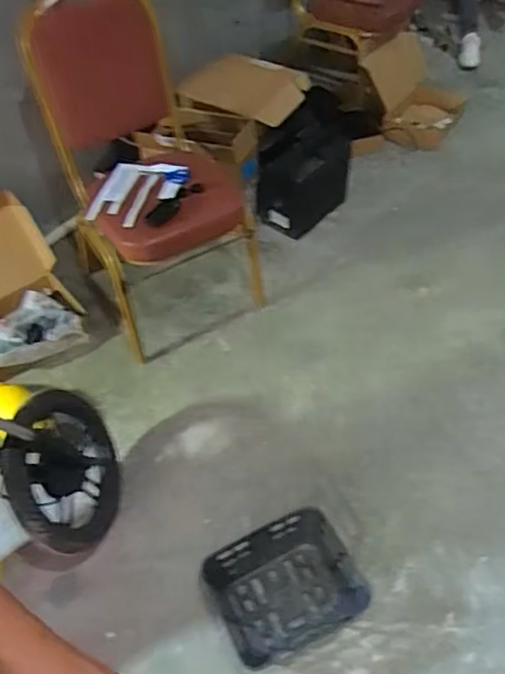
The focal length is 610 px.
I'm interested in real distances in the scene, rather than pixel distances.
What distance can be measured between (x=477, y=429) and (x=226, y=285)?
3.017 ft

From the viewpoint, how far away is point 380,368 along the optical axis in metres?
1.748

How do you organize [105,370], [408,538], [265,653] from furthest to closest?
[105,370]
[408,538]
[265,653]

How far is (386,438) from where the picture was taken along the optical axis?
1.621 m

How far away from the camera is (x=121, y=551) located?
1.464 meters

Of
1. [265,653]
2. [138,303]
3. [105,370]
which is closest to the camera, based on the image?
[265,653]

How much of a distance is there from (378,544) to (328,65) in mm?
1897

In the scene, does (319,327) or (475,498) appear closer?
(475,498)

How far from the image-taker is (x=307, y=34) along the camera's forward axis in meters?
2.372

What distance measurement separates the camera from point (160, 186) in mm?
1675

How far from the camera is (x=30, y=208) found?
1.972m

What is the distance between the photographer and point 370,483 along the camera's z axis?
1.557 metres

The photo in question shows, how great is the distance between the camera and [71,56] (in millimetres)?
1599

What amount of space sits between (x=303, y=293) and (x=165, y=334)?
1.531 ft

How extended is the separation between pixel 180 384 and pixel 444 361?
0.765 meters

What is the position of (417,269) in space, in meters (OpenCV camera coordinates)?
(0.541, -0.221, 1.997)

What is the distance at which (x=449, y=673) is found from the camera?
4.253 feet

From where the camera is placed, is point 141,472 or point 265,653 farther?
point 141,472

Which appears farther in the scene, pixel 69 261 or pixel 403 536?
pixel 69 261

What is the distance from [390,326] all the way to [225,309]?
0.527m

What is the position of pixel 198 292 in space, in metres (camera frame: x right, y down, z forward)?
(-0.185, -0.152, 2.078)

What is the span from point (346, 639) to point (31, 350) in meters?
1.182

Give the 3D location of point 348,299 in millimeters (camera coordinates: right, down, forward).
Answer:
(307, -119, 1947)
